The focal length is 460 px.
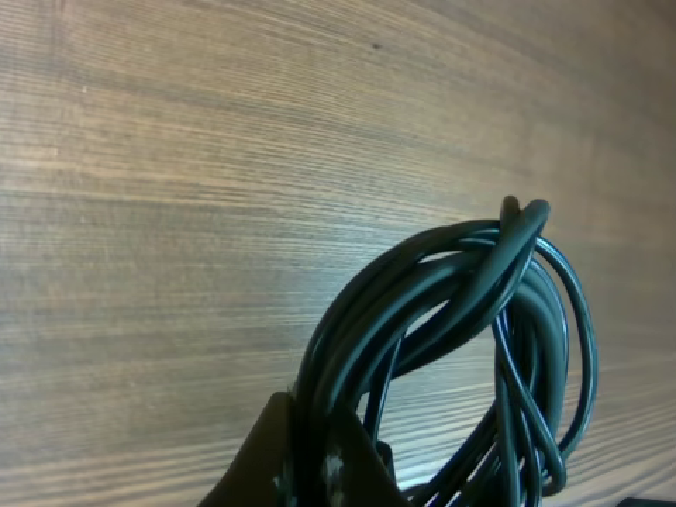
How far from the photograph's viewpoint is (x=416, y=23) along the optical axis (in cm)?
32.0

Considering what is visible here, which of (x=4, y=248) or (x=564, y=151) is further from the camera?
(x=564, y=151)

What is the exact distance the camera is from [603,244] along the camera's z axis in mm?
455

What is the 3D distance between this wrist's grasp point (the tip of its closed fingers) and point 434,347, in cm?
3.1

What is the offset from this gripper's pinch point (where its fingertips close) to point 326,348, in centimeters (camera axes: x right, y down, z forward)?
(0.4, -1.4, 0.1)

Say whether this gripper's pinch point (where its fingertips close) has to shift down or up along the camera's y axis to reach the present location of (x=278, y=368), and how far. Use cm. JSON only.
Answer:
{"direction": "down", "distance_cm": 3.2}

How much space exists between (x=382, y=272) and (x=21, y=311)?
0.571 ft

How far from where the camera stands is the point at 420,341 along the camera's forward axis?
0.332 feet

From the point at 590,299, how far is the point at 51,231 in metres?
0.444

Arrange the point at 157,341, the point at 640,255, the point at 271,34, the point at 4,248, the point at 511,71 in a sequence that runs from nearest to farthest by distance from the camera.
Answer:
the point at 4,248 → the point at 157,341 → the point at 271,34 → the point at 511,71 → the point at 640,255

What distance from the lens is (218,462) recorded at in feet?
0.789

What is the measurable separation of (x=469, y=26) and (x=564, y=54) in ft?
0.403

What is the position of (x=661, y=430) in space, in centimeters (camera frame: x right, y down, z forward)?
(35.9, 19.7, 52.3)

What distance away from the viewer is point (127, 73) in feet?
0.706

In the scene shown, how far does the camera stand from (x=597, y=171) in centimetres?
44.8

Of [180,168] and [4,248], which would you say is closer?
[4,248]

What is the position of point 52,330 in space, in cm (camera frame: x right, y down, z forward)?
(-12.8, 3.5, 19.7)

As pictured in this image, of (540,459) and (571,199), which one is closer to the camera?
(540,459)

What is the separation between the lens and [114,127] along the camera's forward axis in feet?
0.695

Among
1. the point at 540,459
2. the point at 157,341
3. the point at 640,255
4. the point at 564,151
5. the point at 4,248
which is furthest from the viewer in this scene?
the point at 640,255

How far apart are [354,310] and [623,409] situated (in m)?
0.496

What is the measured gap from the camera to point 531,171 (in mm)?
391

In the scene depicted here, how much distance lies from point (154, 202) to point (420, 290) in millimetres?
169

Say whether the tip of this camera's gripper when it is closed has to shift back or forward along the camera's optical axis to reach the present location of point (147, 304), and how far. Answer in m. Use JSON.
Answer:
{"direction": "forward", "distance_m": 0.125}

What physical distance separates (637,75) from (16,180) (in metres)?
0.565

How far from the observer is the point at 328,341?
3.79 inches

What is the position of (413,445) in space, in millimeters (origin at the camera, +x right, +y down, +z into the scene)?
(52, 133, 318)
